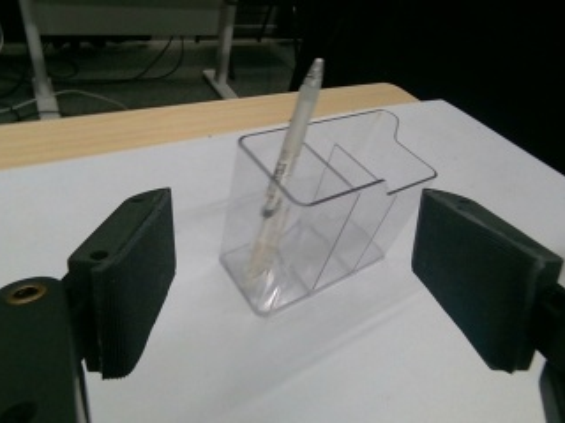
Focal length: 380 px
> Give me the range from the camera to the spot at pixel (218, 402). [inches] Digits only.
8.2
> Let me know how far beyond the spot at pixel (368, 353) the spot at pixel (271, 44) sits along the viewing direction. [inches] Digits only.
84.4
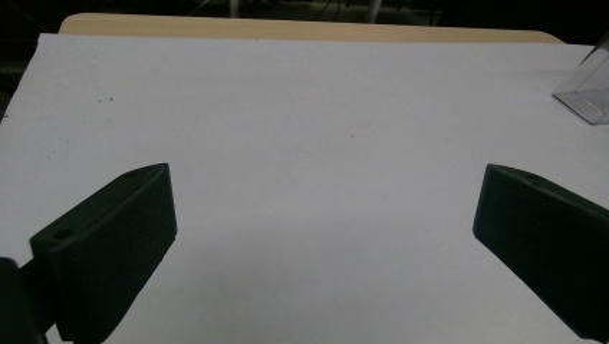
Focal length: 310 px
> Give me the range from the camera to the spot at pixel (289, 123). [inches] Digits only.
10.5
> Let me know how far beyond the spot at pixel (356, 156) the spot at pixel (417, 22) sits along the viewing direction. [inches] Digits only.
77.8
